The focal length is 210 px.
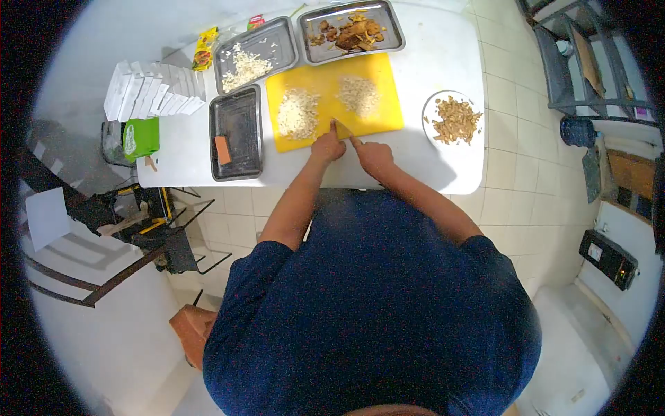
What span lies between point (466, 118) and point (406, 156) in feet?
0.858

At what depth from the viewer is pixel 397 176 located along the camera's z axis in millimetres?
488

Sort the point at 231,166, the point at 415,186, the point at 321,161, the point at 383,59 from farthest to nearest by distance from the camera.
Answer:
1. the point at 231,166
2. the point at 383,59
3. the point at 321,161
4. the point at 415,186

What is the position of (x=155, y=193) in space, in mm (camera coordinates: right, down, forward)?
(-1797, -135, 1420)

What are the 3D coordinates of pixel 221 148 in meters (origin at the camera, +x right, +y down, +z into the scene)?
(-0.484, -0.230, 0.715)

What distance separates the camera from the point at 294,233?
14.81 inches

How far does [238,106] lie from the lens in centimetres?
66.6

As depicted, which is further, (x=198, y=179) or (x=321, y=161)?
(x=198, y=179)

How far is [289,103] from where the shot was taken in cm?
63.4

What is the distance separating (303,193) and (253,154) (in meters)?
0.403

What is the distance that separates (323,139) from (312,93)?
0.687ft

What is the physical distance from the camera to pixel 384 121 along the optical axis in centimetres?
65.4

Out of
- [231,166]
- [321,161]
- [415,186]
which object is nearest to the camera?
[415,186]

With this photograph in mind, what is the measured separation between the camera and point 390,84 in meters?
0.625

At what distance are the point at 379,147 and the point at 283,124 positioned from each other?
13.57 inches

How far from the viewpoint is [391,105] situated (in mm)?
639

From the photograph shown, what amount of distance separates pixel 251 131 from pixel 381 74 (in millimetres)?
505

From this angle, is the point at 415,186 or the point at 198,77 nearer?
the point at 415,186

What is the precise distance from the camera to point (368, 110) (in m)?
0.635

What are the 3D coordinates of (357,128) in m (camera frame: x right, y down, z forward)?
(0.042, -0.256, 0.665)

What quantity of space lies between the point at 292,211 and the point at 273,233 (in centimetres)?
6.0

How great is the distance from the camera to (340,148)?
58.9cm

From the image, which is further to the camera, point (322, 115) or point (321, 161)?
point (322, 115)
